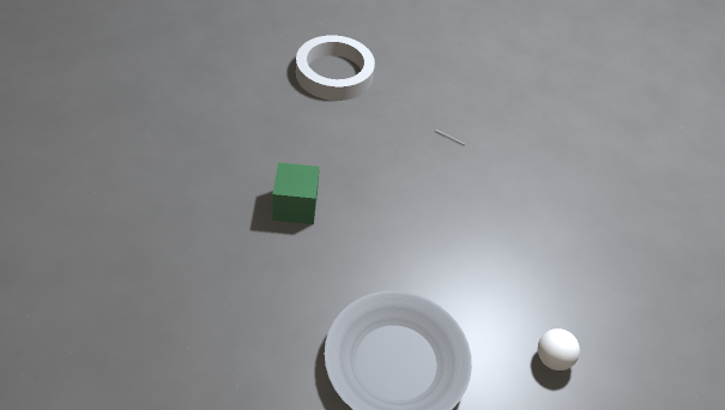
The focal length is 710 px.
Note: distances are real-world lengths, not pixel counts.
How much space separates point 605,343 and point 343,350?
271mm

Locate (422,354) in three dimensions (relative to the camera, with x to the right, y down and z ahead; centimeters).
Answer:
(5.8, 14.5, 69.5)

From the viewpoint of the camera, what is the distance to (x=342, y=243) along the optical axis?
2.535 ft

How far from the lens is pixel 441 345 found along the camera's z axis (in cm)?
69.7

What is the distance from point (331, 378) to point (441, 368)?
109mm

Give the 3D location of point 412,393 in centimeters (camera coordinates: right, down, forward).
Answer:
(4.7, 17.6, 66.8)

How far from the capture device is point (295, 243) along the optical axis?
0.767m

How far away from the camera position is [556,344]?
0.677 metres

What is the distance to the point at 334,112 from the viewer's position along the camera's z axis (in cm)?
90.0

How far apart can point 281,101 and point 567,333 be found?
1.481 ft

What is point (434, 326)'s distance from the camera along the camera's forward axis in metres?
0.707

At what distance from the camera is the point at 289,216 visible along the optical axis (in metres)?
0.776

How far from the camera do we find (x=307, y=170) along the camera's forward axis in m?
0.773

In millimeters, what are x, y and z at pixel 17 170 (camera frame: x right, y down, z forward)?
(-385, -38, 792)

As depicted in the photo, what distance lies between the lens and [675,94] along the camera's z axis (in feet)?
3.244
